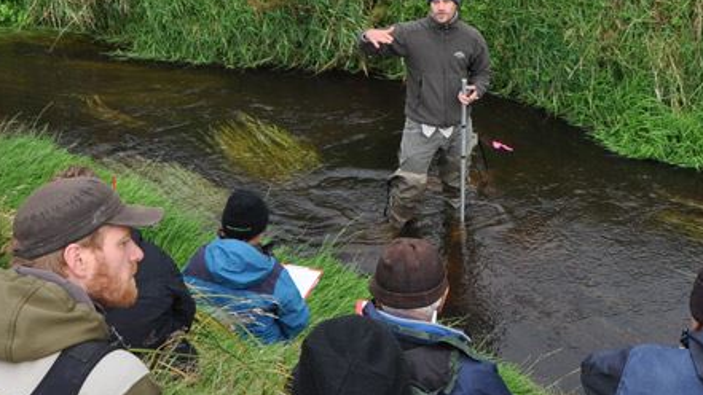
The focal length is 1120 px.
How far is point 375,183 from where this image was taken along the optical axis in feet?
29.7

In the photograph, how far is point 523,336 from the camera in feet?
23.0

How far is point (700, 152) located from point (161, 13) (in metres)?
5.63

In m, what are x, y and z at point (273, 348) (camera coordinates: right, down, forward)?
(-0.38, 0.72, 5.33)

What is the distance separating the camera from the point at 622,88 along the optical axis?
9846 millimetres

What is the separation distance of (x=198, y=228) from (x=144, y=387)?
4799 millimetres

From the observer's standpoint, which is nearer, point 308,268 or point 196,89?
point 308,268

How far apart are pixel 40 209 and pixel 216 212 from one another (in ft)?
17.2

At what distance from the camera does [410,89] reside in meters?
8.39

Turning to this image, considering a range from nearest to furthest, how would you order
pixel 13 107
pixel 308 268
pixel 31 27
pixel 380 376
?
pixel 380 376 → pixel 308 268 → pixel 13 107 → pixel 31 27

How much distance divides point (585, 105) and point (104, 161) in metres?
4.20

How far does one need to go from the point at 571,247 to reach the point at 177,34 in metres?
5.45

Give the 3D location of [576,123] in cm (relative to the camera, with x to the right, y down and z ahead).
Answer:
(199, -65, 999)

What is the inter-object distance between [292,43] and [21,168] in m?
4.09

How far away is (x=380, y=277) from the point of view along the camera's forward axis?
3.97 m

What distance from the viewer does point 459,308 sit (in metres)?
7.37

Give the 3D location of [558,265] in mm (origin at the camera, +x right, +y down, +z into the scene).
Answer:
(1441, 475, 7793)

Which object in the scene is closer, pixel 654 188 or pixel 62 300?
pixel 62 300

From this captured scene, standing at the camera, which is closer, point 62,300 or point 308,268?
point 62,300

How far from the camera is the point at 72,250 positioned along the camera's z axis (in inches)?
125

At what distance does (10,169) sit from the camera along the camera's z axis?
7.65m

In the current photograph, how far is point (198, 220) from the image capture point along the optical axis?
7.85 meters

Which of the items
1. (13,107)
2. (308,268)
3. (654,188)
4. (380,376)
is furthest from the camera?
(13,107)
